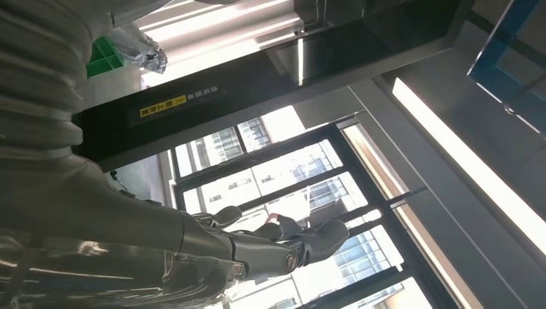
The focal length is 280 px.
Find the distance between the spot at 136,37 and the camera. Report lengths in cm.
63.3 cm
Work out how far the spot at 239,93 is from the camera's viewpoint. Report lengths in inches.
20.4 in
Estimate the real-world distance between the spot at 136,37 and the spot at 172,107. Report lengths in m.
0.252 m
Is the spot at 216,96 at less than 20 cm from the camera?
no
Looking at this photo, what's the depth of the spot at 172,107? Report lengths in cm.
51.7 cm
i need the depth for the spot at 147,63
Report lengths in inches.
26.1 in
